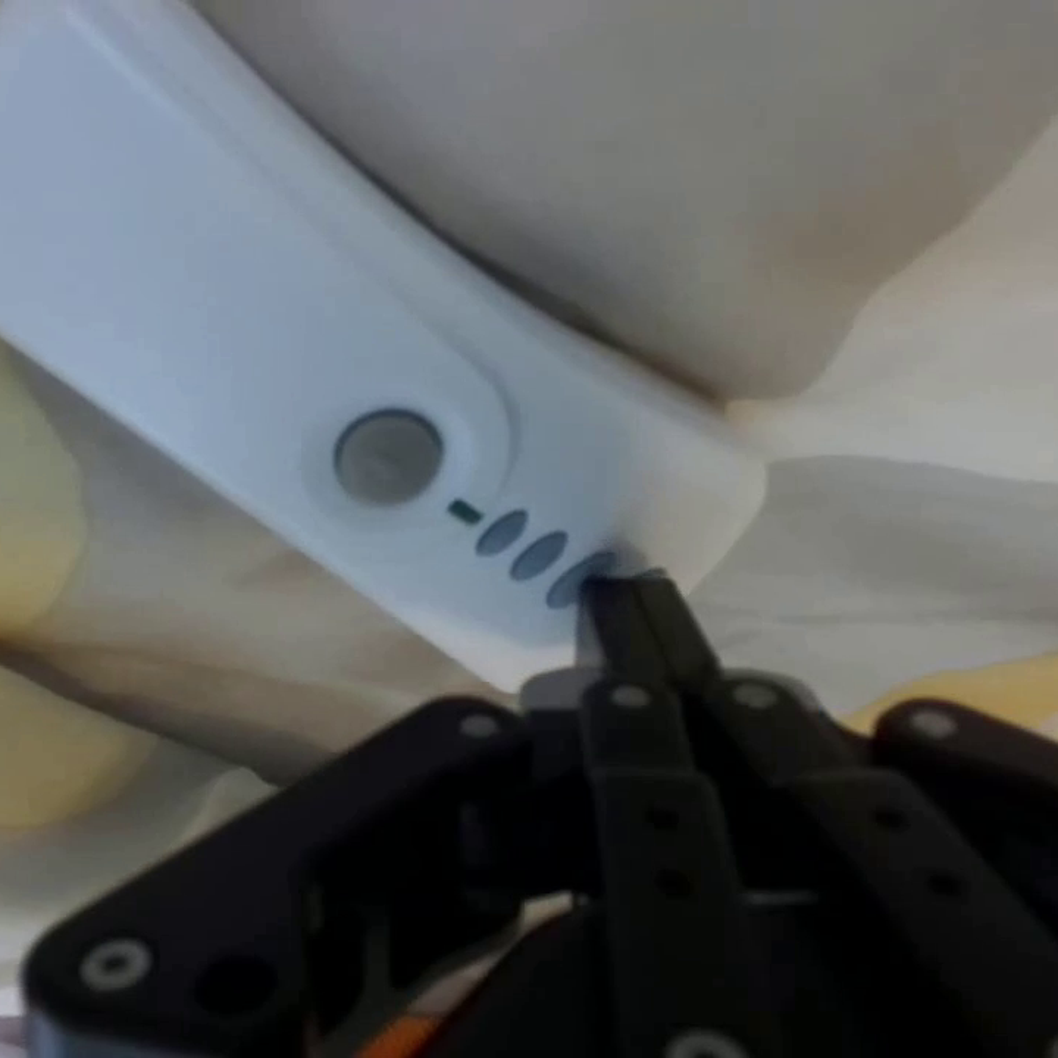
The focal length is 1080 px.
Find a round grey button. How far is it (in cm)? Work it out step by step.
Location: (387, 457)
Edge pixels: (334, 458), (443, 458)
Apparent size = 443 - 334 = 109 px
Actual size ≈ 1.5 cm
Distance from the camera = focal length · actual size / apparent size = 1080 · 1.5 / 109 = 14.9 cm
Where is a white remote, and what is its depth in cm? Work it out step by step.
Location: (184, 281)
Edge pixels: (207, 486), (407, 215)
Apparent size = √((407 - 207)² + (486 - 215)²) = 337 px
Actual size ≈ 4.5 cm
Distance from the camera = focal length · actual size / apparent size = 1080 · 4.5 / 337 = 14.4 cm
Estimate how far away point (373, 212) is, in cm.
13.4
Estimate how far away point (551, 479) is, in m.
0.16
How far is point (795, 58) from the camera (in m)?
0.13
